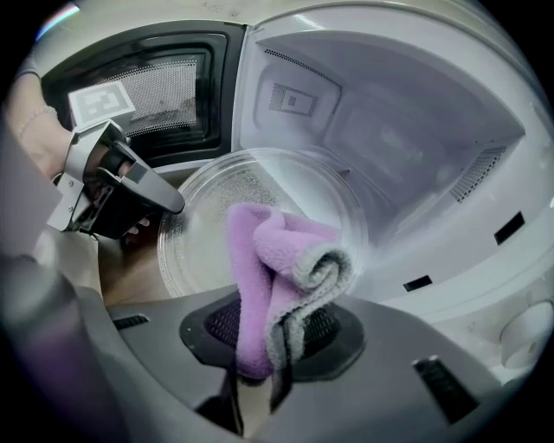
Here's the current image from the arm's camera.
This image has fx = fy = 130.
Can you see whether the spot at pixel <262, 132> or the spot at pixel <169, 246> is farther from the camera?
spot at pixel <262, 132>
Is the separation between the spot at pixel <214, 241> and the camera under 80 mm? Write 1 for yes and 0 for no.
0
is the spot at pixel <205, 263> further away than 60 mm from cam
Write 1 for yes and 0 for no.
1
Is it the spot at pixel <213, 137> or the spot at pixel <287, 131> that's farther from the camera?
spot at pixel <287, 131>
